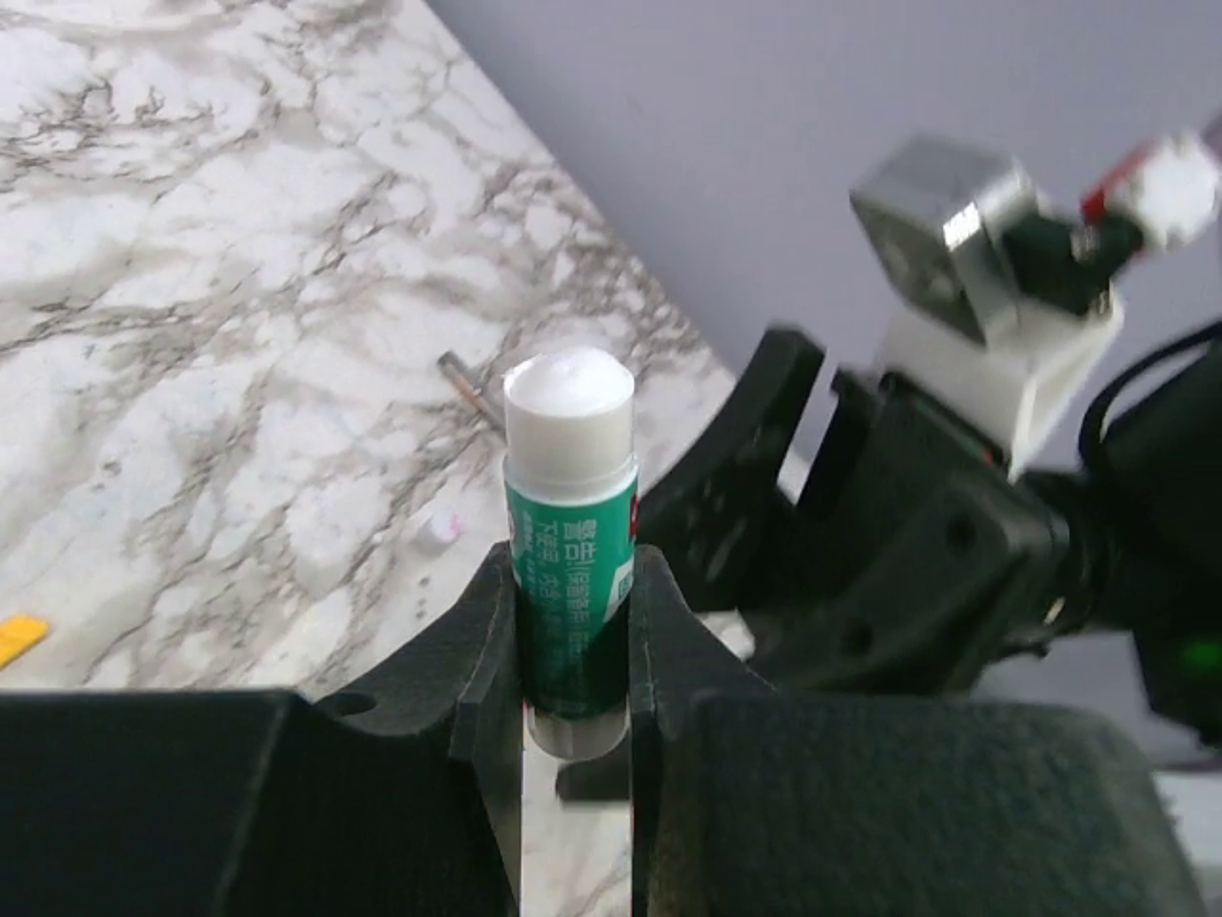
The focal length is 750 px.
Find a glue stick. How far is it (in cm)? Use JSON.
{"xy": [569, 463], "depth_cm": 9.5}
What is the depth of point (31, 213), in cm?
39.3
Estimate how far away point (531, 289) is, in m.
0.591
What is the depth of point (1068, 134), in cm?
50.4
